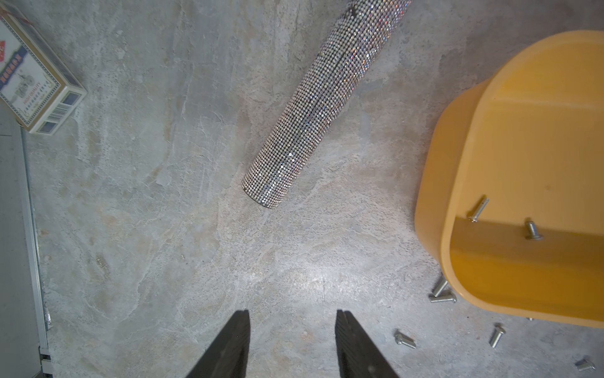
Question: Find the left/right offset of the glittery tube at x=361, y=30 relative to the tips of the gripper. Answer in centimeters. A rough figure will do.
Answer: Right 5 centimeters

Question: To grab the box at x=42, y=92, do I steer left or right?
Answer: Left

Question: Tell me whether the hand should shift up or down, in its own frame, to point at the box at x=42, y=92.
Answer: Up

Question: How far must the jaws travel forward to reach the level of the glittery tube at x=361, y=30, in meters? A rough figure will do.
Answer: 0.11 meters

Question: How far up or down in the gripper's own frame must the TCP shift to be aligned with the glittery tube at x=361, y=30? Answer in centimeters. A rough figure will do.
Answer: Up 12 centimeters

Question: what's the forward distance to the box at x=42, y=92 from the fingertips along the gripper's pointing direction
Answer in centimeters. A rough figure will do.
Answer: 14 centimeters

